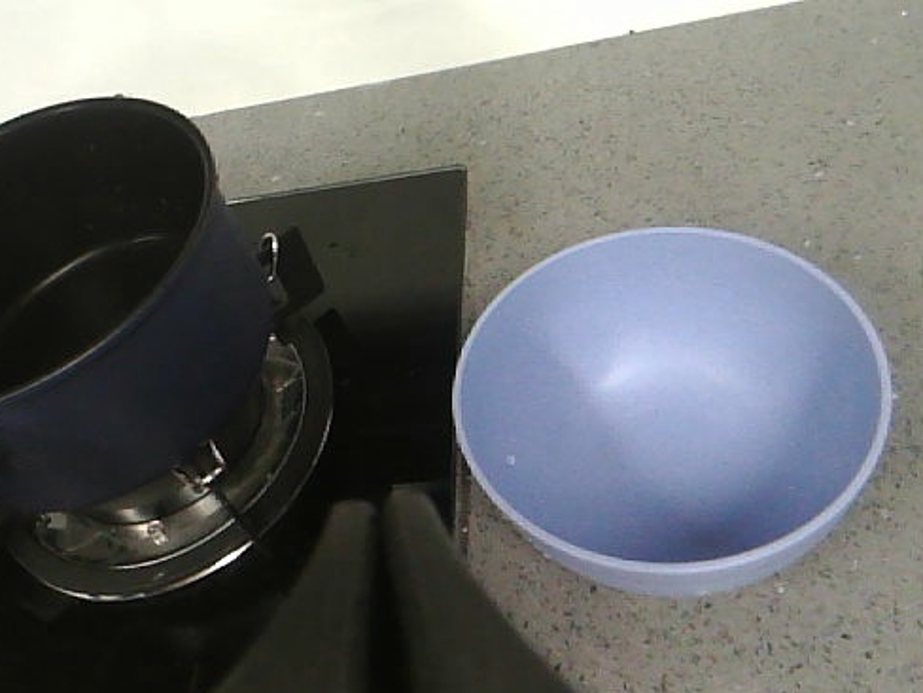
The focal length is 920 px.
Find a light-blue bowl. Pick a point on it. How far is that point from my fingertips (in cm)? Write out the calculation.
Where the fingertips would meet: pixel (392, 564), depth ≈ 11.7 cm
Light-blue bowl: pixel (672, 398), depth ≈ 39.7 cm
Forward = object depth − fingertip depth = 39.7 − 11.7 = 28.0 cm
Right of the fingertips ≈ 12.1 cm
Down from the fingertips ≈ 0.5 cm
Total distance = √(forward² + right² + down²) = √(28.0² + 12.1² + 0.5²) = 30.5 cm
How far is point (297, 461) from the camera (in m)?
0.428
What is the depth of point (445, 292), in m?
0.479
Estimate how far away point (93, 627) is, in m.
0.410
